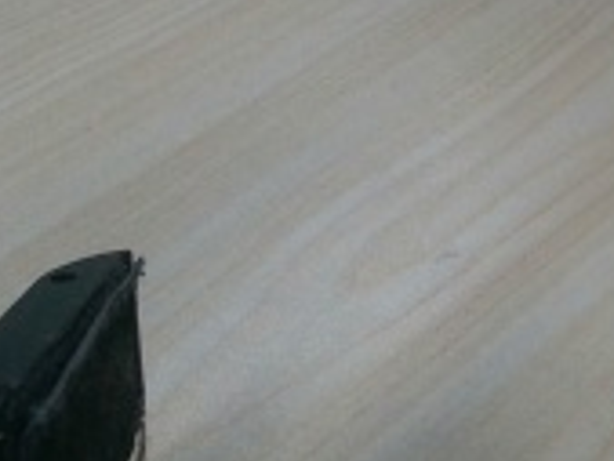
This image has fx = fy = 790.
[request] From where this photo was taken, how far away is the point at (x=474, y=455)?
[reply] Close to 12.7 cm.
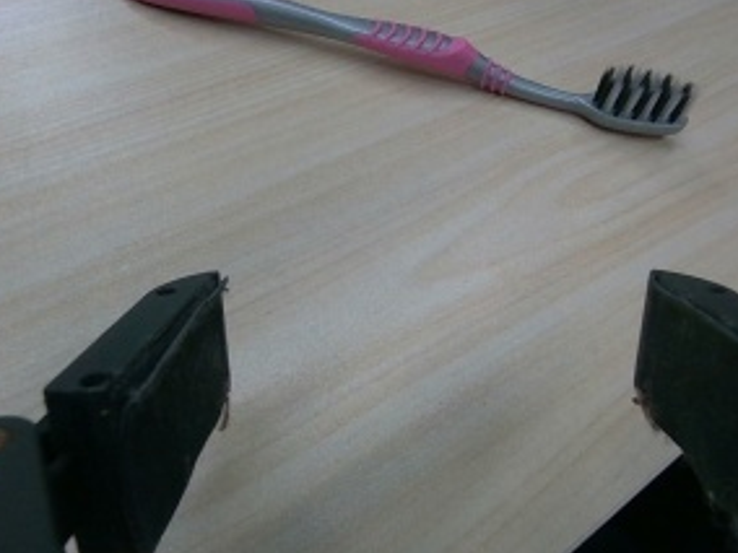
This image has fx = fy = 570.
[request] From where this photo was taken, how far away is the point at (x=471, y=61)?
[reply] Close to 17.3 cm.
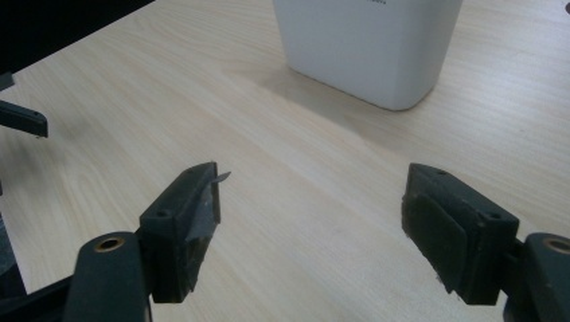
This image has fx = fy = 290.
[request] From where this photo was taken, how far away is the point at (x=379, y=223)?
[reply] Close to 19.0 cm.
